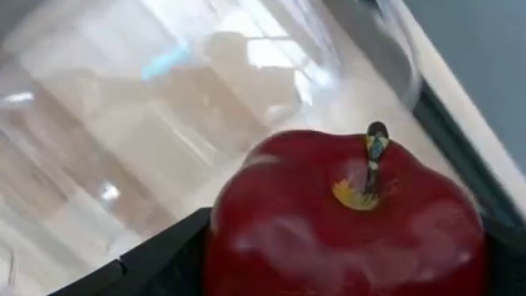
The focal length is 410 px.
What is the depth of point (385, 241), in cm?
7.5
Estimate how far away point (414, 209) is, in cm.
8.0
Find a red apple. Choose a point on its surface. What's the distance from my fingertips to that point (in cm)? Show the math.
Where the fingertips would meet: pixel (333, 226), depth ~ 11.0 cm
Red apple: pixel (344, 282), depth ~ 7.1 cm
Forward = object depth - fingertip depth = 7.1 - 11.0 = -3.9 cm
Right of the fingertips ~ -0.2 cm
Down from the fingertips ~ 0.3 cm
Total distance = sqrt(forward**2 + right**2 + down**2) = sqrt((-3.9)**2 + (-0.2)**2 + 0.3**2) = 3.9 cm
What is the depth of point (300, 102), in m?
0.31
